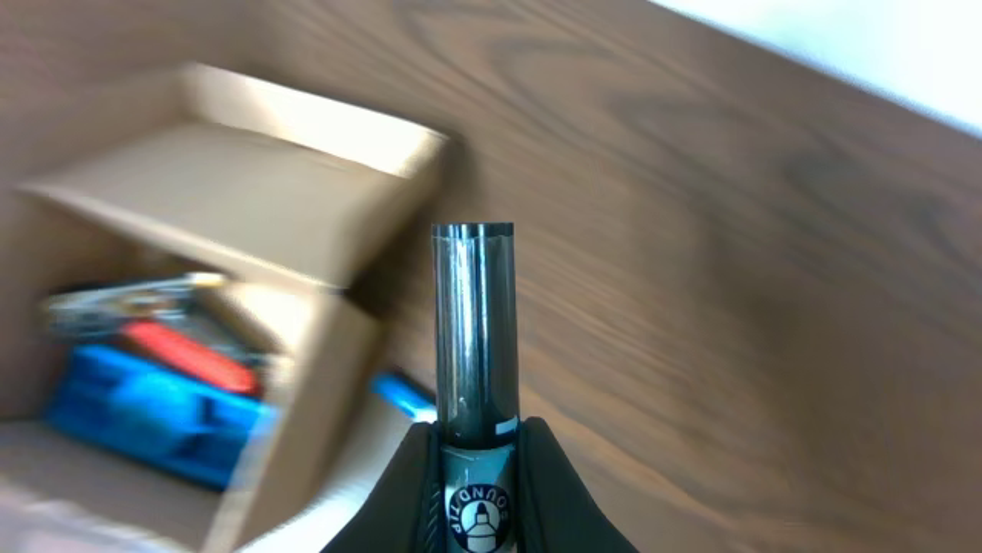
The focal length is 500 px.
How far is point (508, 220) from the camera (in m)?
0.363
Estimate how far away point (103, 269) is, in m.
0.336
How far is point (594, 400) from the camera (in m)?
0.329
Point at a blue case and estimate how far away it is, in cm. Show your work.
Location: (128, 406)
Endpoints: (143, 460), (175, 374)
Size in pixels = sqrt((175 - 143)**2 + (460 - 374)**2) = 92 px
True size ~ 5.4 cm
Distance = focal length * true size / size in pixels = 500 * 5.4 / 92 = 29.3 cm
